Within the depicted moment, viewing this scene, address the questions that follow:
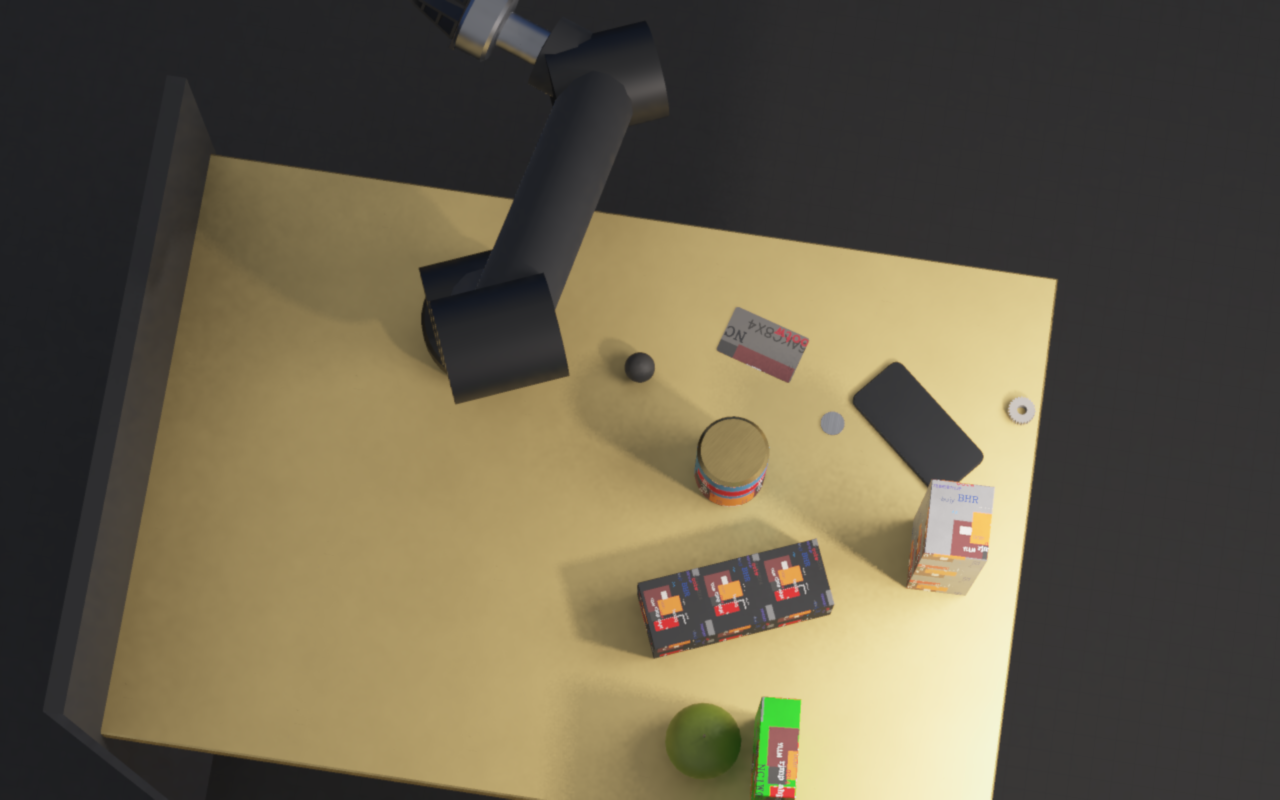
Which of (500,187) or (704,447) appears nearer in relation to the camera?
(704,447)

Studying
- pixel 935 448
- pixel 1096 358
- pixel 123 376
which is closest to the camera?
pixel 123 376

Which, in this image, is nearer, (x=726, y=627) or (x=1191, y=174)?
(x=726, y=627)

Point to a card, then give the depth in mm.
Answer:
[762, 344], 3421 mm

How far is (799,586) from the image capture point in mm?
3295

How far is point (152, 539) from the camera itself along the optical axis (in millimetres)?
3369

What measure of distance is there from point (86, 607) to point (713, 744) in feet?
2.098

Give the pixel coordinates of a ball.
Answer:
(639,367)

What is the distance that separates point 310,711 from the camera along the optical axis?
3329mm

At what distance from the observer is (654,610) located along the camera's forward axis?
3288mm

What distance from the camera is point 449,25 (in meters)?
3.413

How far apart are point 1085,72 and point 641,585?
139.4cm

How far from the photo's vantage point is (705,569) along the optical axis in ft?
10.822

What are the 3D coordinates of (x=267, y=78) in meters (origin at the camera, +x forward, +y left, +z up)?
(4.368, 0.504, 0.435)

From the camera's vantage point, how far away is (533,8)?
439.4cm

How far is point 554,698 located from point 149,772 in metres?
0.589

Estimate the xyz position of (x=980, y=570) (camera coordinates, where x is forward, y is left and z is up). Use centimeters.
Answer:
(321.6, -33.9, -17.0)

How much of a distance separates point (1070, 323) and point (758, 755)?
4.278 ft

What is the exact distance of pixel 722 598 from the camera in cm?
329.2
